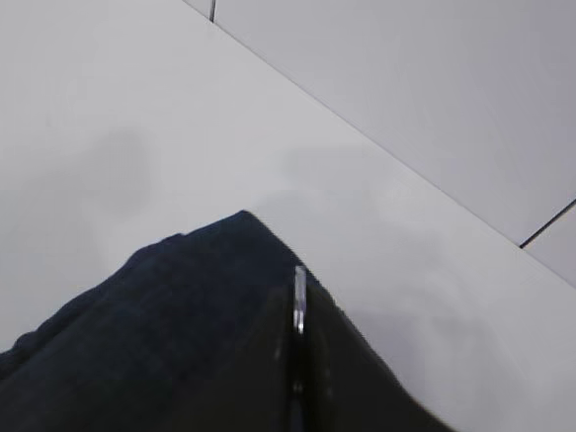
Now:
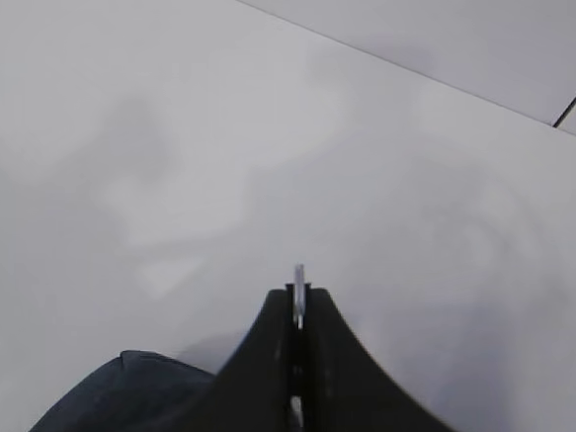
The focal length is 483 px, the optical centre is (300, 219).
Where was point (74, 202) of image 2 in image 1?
[109, 203]
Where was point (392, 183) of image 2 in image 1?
[383, 258]
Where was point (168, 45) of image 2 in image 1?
[219, 97]
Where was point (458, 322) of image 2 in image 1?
[416, 389]
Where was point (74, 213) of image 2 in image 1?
[107, 212]
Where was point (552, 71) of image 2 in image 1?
[528, 202]
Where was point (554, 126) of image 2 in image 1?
[520, 247]
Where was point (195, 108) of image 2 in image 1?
[230, 153]
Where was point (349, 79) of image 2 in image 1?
[363, 165]
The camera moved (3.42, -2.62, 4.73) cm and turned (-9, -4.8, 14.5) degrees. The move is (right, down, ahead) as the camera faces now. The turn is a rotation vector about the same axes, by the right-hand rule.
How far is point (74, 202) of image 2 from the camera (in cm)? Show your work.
In image 1: (109, 203)
Lens distortion: small
Without the rotation = (109, 203) rotated by (9, 4.8, -14.5) degrees = (145, 171)
Shift in x = 145 − 74 = 71 px
Pixels from centre = 145 − 300 = -155 px
Depth = (focal length × move right − pixels from centre × move ahead) ÷ shift = (483 × 3.42 − (-155) × 4.73) ÷ 71 = (1651.86 − (-733.15)) ÷ 71 = 2385.01 ÷ 71 = 33.6 cm
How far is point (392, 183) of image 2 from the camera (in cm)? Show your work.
In image 1: (383, 258)
Lens distortion: small
Without the rotation = (383, 258) rotated by (9, 4.8, -14.5) degrees = (423, 155)
Shift in x = 423 − 392 = 31 px
Pixels from centre = 423 − 300 = 123 px
Depth = (focal length × move right − pixels from centre × move ahead) ÷ shift = (483 × 3.42 − 123 × 4.73) ÷ 31 = (1651.86 − 581.79) ÷ 31 = 1070.07 ÷ 31 = 34.5 cm
